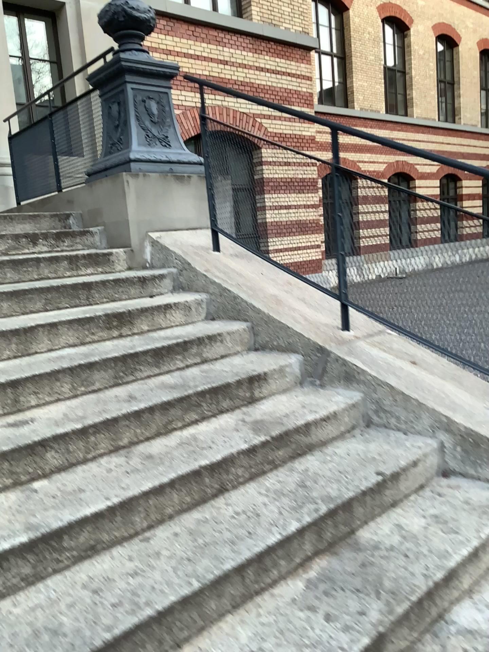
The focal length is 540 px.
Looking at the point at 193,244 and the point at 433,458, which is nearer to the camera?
the point at 433,458

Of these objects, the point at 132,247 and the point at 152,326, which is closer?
the point at 152,326

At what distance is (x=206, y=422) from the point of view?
2.12 m

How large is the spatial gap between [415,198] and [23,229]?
2393 millimetres

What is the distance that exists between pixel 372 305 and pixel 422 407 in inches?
23.0

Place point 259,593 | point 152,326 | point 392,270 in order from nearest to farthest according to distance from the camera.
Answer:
point 259,593 → point 392,270 → point 152,326

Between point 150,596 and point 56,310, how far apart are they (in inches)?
63.4

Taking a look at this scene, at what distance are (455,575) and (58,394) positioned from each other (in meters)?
1.52

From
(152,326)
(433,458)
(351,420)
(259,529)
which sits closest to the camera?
(259,529)

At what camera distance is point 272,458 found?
2006 millimetres

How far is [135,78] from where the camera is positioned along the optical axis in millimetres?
3541

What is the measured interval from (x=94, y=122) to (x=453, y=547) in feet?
13.2

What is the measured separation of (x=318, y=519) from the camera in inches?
68.6

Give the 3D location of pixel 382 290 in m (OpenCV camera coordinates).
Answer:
(0.65, -0.13, 2.55)

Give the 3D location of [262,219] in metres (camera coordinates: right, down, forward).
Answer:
(0.11, -0.56, 3.01)

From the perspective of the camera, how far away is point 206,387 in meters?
2.19

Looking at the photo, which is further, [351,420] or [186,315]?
[186,315]

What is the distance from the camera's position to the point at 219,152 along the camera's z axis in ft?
10.5

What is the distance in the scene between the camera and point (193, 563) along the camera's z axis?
1.49 metres

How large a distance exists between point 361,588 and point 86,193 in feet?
9.99

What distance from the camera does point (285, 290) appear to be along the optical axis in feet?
9.82

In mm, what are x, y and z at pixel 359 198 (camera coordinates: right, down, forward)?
(543, -564, 2537)

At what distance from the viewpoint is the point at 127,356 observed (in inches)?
95.8
